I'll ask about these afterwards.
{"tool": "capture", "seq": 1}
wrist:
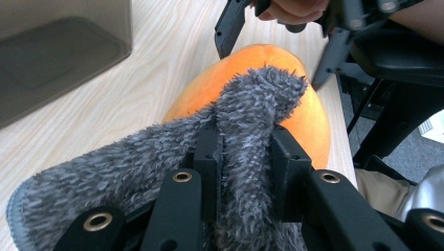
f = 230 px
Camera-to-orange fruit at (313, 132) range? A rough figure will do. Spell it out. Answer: Thirteen centimetres
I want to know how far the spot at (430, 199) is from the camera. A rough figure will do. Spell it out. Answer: Thirty centimetres
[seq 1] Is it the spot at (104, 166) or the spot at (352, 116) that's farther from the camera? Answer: The spot at (352, 116)
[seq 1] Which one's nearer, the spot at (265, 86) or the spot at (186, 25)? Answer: The spot at (265, 86)
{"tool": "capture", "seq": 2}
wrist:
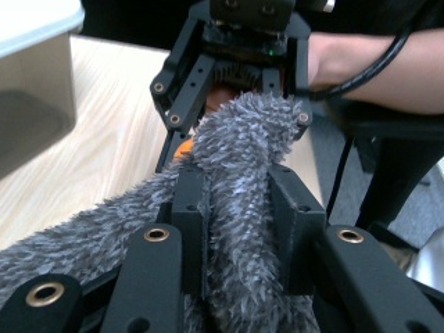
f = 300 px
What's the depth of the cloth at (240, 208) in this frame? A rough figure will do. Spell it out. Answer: Nine centimetres
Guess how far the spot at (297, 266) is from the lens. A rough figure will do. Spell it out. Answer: Eight centimetres
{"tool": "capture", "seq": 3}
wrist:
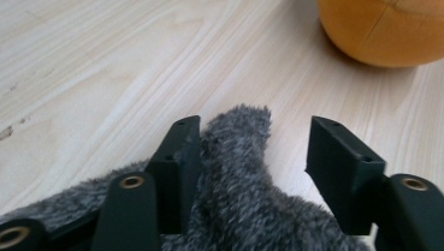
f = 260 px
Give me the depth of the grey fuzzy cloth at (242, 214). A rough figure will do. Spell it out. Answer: Nine centimetres
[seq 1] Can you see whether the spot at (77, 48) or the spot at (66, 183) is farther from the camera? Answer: The spot at (77, 48)
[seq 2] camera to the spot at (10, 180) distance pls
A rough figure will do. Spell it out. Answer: Twenty-seven centimetres
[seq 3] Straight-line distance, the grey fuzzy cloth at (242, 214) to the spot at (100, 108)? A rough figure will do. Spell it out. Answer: Eleven centimetres
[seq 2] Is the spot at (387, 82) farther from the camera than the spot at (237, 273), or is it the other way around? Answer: The spot at (387, 82)
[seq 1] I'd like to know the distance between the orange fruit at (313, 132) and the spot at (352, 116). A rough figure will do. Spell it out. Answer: One hundred twenty-nine centimetres
